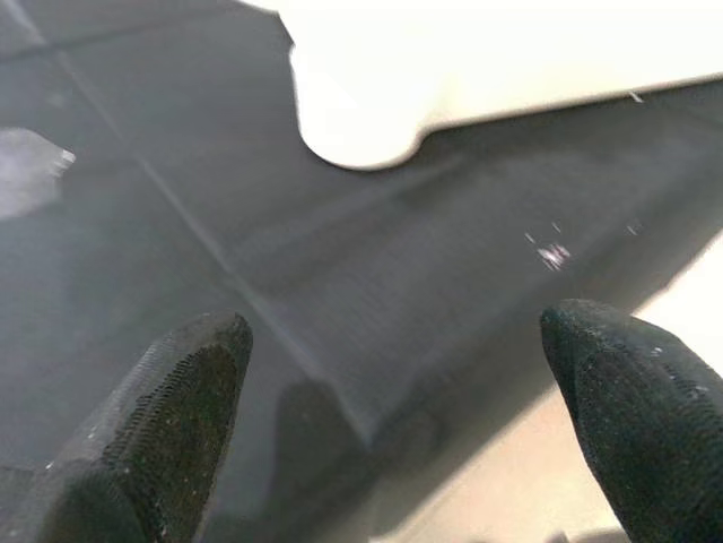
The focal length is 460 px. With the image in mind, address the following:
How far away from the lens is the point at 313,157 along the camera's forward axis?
21.4cm

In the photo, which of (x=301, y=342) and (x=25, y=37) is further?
(x=25, y=37)

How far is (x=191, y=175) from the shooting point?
200 mm

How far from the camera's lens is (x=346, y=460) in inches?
5.42

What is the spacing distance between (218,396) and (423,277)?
11.1cm

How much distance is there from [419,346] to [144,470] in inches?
4.43

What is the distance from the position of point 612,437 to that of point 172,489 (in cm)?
6.8

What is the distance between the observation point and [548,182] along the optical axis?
0.733 feet

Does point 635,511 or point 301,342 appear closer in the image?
point 635,511

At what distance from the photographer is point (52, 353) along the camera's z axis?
5.59 inches

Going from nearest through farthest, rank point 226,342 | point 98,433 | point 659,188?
1. point 98,433
2. point 226,342
3. point 659,188

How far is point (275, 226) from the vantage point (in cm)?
18.7

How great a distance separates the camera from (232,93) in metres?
0.24

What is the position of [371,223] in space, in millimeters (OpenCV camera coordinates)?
(2, -21, 194)

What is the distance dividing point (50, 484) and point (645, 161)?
0.28 meters

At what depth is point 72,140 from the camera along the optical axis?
0.21 m

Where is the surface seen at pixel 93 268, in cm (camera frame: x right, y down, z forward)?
(-9.7, -0.2, 16.4)

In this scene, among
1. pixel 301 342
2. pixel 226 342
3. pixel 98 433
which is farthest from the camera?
pixel 301 342

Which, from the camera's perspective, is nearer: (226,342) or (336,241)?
(226,342)

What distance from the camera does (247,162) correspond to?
0.21 m

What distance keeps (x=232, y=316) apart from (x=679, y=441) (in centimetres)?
7.8

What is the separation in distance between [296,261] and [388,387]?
59mm

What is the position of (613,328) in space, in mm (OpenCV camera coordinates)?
(44, 10, 81)
